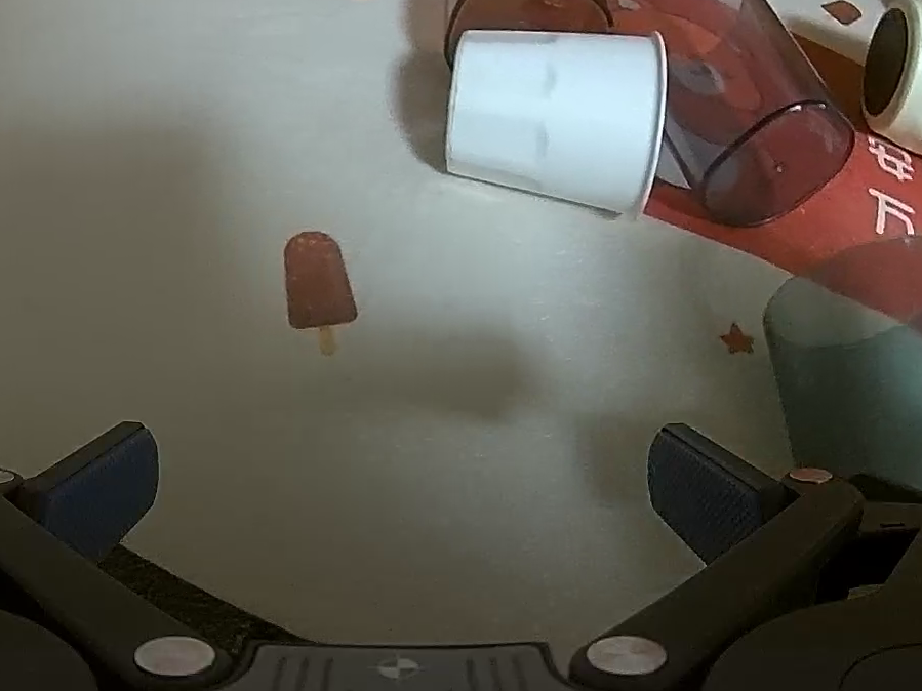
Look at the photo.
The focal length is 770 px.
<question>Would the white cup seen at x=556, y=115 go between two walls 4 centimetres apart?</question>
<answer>No</answer>
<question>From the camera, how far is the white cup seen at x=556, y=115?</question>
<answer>23.0 centimetres</answer>
